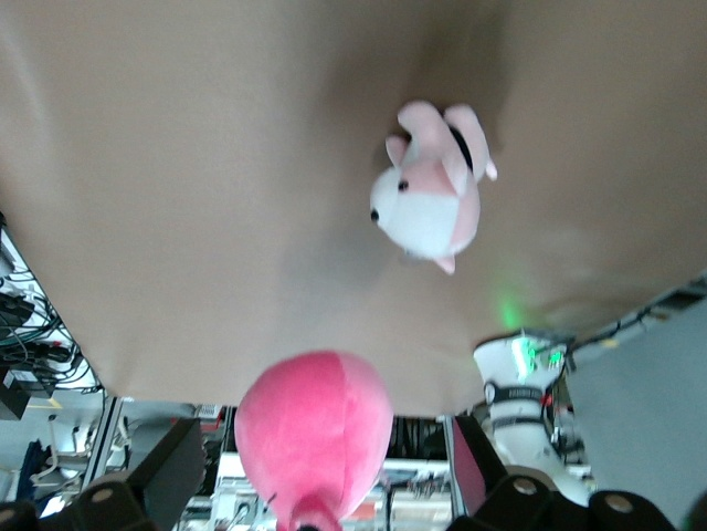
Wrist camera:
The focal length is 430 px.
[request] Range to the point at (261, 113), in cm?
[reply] Close to 49.6cm.
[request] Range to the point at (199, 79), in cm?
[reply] Close to 45.9cm.
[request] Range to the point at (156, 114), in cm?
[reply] Close to 49.6cm.
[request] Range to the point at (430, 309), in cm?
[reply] Close to 89.3cm.
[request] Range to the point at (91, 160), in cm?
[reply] Close to 55.2cm.
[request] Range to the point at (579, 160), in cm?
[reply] Close to 55.9cm.
